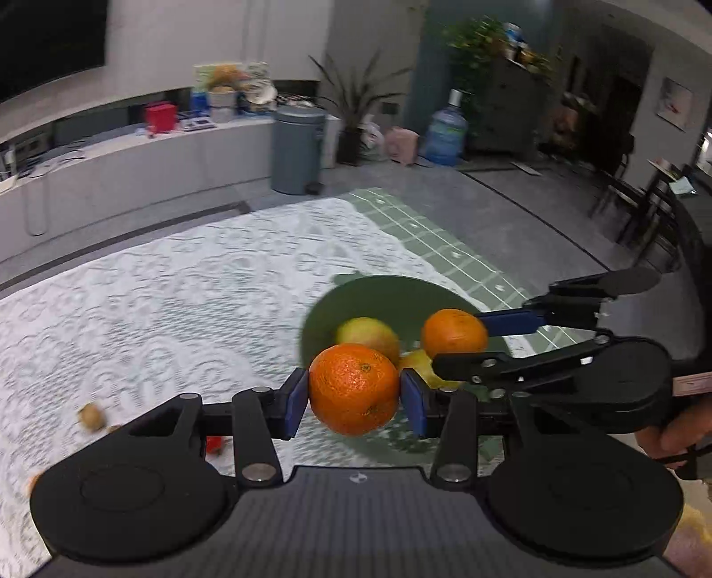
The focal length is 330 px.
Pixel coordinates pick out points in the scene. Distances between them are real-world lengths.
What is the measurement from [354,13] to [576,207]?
226.5cm

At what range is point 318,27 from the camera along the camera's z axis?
1.38 metres

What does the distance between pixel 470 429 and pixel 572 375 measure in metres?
0.08

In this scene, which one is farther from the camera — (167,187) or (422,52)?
(422,52)

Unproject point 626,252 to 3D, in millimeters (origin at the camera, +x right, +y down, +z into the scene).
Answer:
(2086, -347, 1933)

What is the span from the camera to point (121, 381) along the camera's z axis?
0.27 meters

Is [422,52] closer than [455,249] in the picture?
No

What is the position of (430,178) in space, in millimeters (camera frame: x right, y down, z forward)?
(461, -752, 1975)

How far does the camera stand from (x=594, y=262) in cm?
161.4

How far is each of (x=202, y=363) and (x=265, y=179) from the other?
147.1 centimetres

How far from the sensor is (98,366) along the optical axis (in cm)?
27.7

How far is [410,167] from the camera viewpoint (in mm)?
2053

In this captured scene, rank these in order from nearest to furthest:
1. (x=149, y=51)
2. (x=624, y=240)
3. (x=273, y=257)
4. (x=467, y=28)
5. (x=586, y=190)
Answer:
(x=273, y=257) → (x=149, y=51) → (x=467, y=28) → (x=624, y=240) → (x=586, y=190)

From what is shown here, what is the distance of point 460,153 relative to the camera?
225.2 cm

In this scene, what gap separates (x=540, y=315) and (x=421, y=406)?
129 mm

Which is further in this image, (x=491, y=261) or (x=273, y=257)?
(x=491, y=261)

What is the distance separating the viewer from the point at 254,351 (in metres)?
0.34

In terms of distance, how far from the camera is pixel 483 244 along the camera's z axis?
4.795ft

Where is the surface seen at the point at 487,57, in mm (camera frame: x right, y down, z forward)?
(960, -1781, 1851)

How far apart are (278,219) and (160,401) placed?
1.182ft

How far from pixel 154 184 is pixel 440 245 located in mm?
1301

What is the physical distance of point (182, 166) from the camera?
125.8cm

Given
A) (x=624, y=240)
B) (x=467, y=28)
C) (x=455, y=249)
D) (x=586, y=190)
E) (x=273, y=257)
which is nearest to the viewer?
(x=273, y=257)
